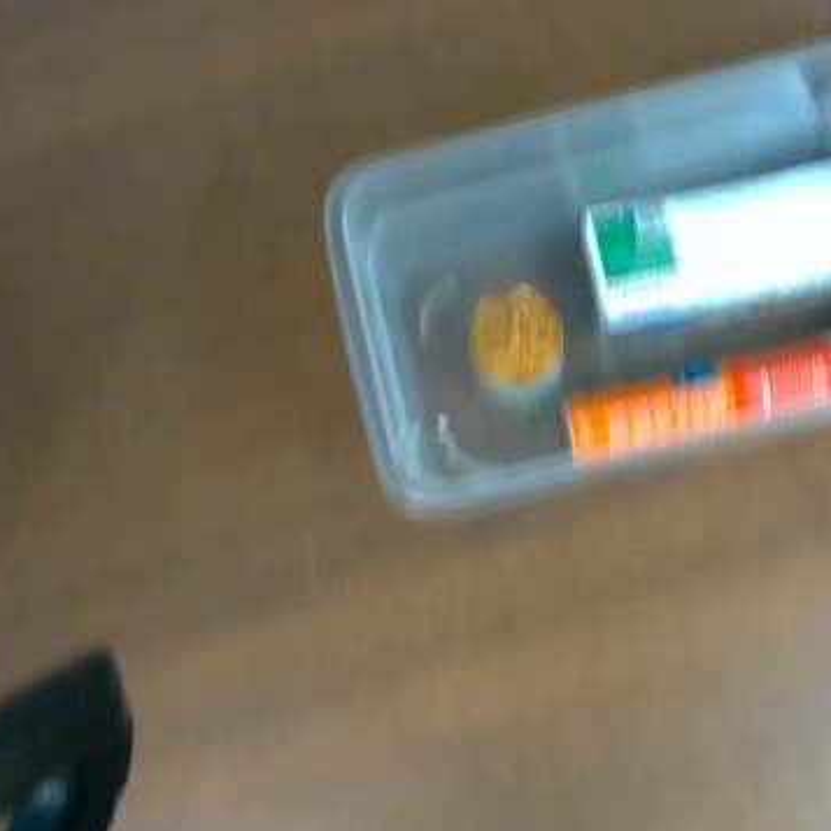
The up/down move of the end effector in its own frame that lines it up with the container at column 455, row 212 is one centimetre up.
Seen from the wrist camera, the container at column 455, row 212 is offset from the fingertips by two centimetres to the left.
Only counting the approach direction, the container at column 455, row 212 is forward of the fingertip plane by twenty-six centimetres.
